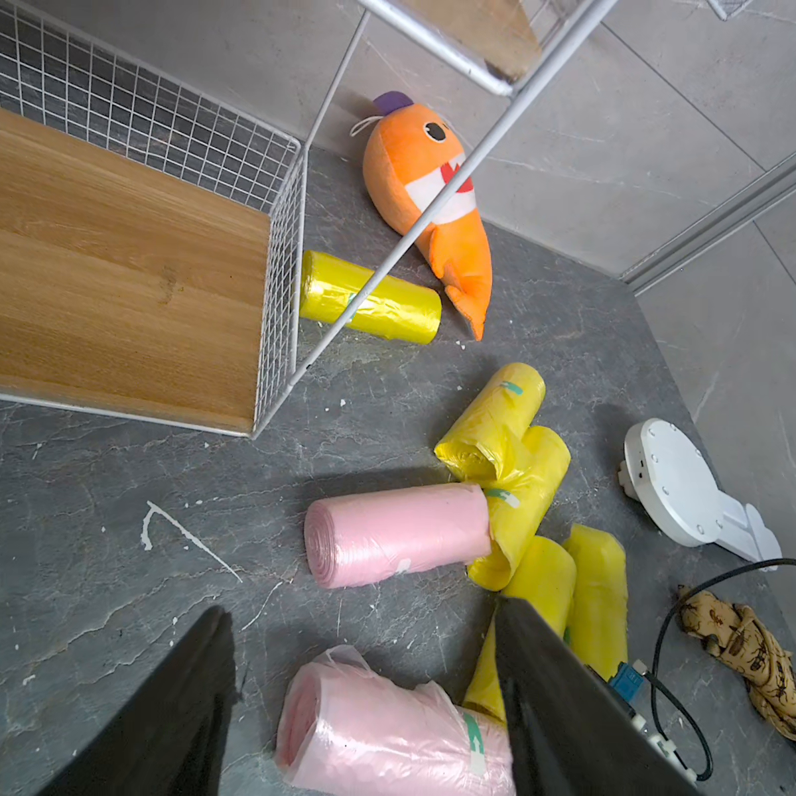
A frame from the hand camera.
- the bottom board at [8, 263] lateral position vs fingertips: left: 21.2 centimeters
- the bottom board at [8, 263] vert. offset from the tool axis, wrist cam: up: 2.7 centimeters
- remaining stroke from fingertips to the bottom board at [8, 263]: 20.1 centimeters
